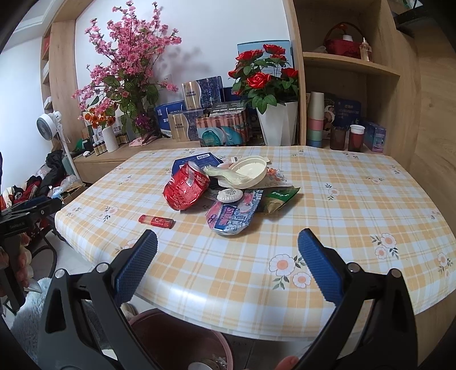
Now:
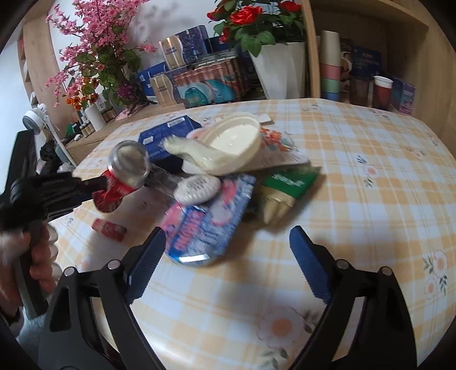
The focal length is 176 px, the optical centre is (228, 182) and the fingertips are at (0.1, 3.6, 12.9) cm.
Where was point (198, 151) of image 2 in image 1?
[231, 175]
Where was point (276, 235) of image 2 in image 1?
[274, 221]
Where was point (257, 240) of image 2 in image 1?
[264, 223]
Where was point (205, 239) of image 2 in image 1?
[237, 219]
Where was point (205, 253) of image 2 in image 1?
[238, 226]
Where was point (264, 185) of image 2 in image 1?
[266, 196]
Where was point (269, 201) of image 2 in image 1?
[270, 203]
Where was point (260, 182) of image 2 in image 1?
[264, 195]
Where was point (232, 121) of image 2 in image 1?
[248, 160]
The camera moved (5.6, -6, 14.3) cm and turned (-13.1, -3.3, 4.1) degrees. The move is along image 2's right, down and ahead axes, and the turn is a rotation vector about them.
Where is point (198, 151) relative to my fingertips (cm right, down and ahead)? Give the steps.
Same point in image 1: (231, 175)
Lens distortion: small
Corrected for the turn = (231, 175) rotated by (13.1, 3.3, -4.1) degrees = (239, 133)
Disparity in x = 239 − 198 = 41 px
Pixels from centre = 239 − 228 = 11 px
Depth = (focal length × move right − pixels from centre × move ahead) ÷ disparity = (176 × 5.6 − 11 × 14.3) ÷ 41 = (985.6 − 157.3) ÷ 41 = 828.3 ÷ 41 = 20.2 cm
Right of the camera ≈ -3.5 cm
Down from the camera ≈ -3.7 cm
From the fingertips = (right, down, depth) − fingertips = (-3.5, -3.7, 20.2) − (0.1, 3.6, 12.9) = (-3.6, -7.3, 7.3) cm
Between the fingers? no
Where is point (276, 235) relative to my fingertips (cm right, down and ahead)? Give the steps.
Same point in image 1: (274, 221)
Lens distortion: small
Corrected for the turn = (274, 221) rotated by (13.1, 3.3, -4.1) degrees = (285, 177)
Disparity in y = 177 − 235 = -58 px
Pixels from centre = 177 − 182 = -5 px
Depth = (focal length × move down − pixels from centre × move ahead) ÷ disparity = (176 × (-6) − (-5) × 14.3) ÷ (-58) = (-1056 − (-71.5)) ÷ (-58) = -984.5 ÷ (-58) = 17.0 cm
Right of the camera ≈ 4.9 cm
Down from the camera ≈ 5.5 cm
From the fingertips = (right, down, depth) − fingertips = (4.9, 5.5, 17.0) − (0.1, 3.6, 12.9) = (4.8, 1.9, 4.1) cm
Between the fingers? no
